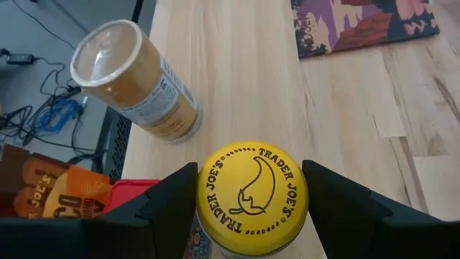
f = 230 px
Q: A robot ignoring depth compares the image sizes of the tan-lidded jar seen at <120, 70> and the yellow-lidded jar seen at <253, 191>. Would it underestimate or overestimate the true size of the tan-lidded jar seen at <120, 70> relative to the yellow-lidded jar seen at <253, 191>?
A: underestimate
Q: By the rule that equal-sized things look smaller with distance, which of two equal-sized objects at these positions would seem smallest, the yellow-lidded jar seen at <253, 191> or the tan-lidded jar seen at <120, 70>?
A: the tan-lidded jar
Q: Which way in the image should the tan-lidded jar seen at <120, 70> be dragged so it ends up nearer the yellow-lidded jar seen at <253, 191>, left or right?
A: right
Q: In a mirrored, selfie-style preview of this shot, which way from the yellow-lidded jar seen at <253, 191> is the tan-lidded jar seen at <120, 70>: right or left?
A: right
